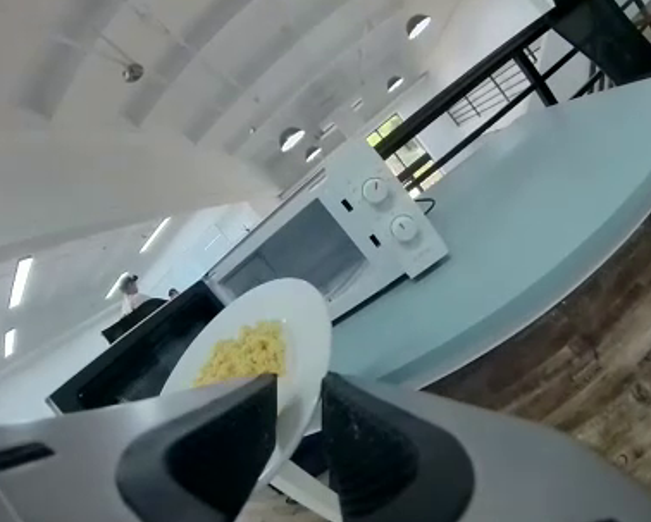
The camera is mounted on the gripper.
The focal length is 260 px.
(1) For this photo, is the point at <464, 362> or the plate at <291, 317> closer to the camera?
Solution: The plate at <291, 317> is the nearer one.
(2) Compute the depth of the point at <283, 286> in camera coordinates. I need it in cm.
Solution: I'd estimate 16.4 cm.
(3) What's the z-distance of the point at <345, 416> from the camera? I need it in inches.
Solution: The depth is 3.6 in.
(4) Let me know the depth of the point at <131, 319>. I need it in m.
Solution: Around 0.882 m.
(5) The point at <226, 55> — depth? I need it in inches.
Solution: Around 116.5 in.
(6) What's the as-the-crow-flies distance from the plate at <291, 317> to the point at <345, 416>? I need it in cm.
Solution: Just about 6.9 cm.
